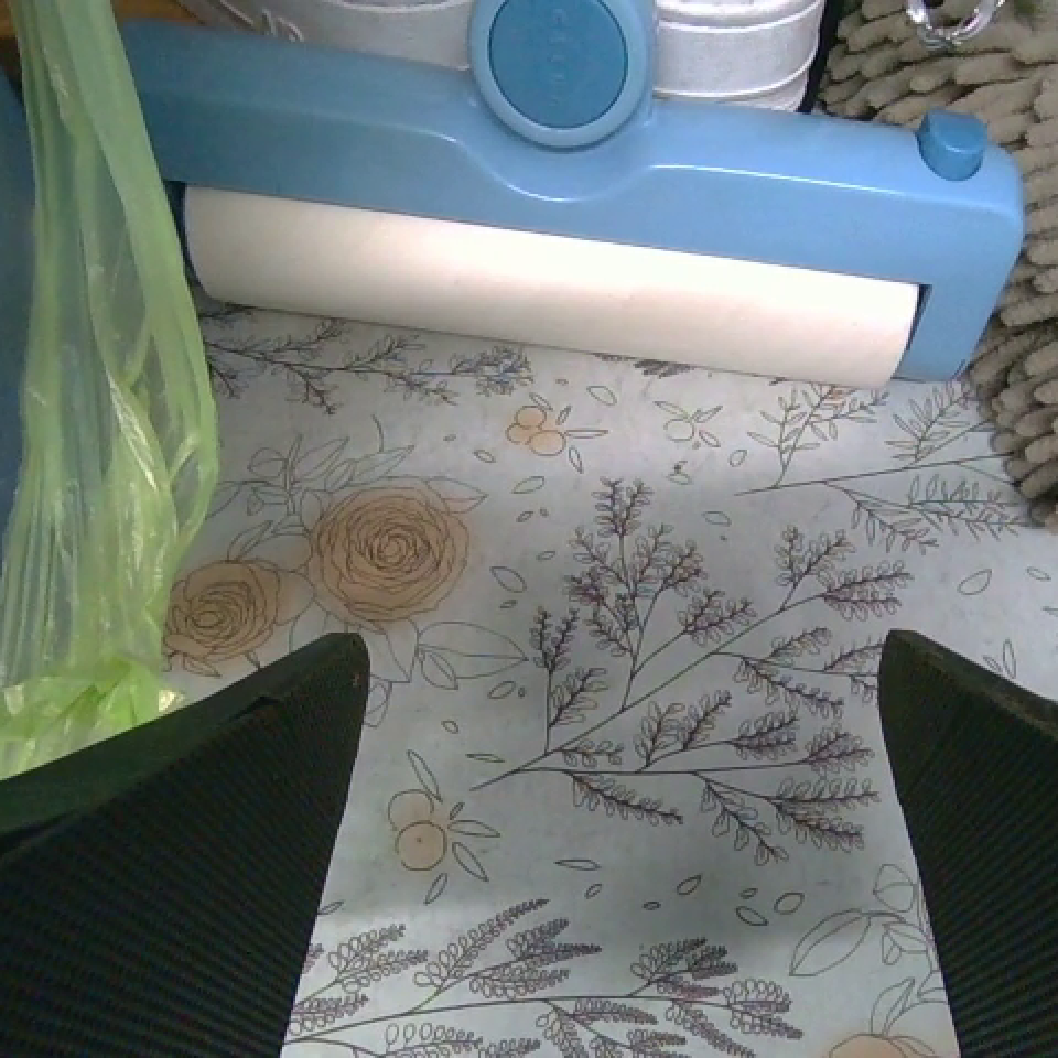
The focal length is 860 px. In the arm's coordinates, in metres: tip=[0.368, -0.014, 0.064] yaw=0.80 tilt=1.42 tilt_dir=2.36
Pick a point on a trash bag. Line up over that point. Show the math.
Trash bag: at (120, 461)
Going straight down, the gripper lands at: (602, 744)
Gap right in the image ≈ -0.086 m
Gap up in the image ≈ 0.024 m
Image right, in the arm's axes = (cos(yaw), sin(yaw)) = (cos(0.80), sin(0.80)) = (0.697, 0.717)
Image up, in the arm's axes = (-sin(yaw), cos(yaw)) = (-0.717, 0.697)
Move = gap right × image right + gap up × image up = -0.086 × (0.697, 0.717) + 0.024 × (-0.717, 0.697) = (-0.077, -0.045) m
Goal = tip + move = (0.368, -0.014) + (-0.077, -0.045) = (0.291, -0.059) m
Distance to move = √((-0.077)² + (-0.045)²) = 0.089 m
Lined up before the move (within 0.02 m)? 0.089 ≥ 0.02, so no
